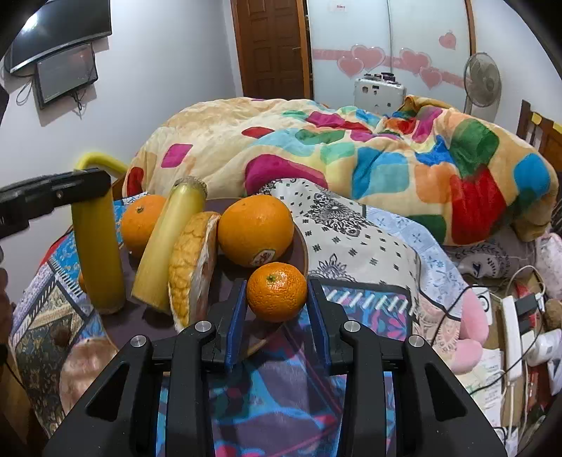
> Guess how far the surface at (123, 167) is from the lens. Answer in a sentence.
The camera depth at the surface at (123, 167) is 1148 millimetres.
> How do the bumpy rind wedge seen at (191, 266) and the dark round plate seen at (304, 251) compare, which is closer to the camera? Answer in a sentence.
Looking at the bumpy rind wedge seen at (191, 266) and the dark round plate seen at (304, 251), the camera sits closer to the bumpy rind wedge.
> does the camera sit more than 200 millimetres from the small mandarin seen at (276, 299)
no
